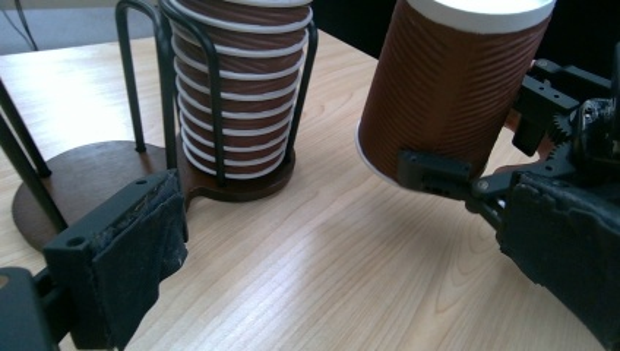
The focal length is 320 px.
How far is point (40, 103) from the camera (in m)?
0.292
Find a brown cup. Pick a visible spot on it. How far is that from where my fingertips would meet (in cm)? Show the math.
Where the fingertips would meet: pixel (338, 181), depth ≈ 11.2 cm
Brown cup: pixel (456, 54), depth ≈ 14.3 cm
Ahead = object depth - fingertip depth = 14.3 - 11.2 = 3.1 cm
Right of the fingertips ≈ 5.7 cm
Down from the fingertips ≈ -5.7 cm
Distance = √(ahead² + right² + down²) = √(3.1² + 5.7² + (-5.7)²) = 8.6 cm
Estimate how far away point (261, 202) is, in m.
0.259
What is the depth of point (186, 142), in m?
0.244
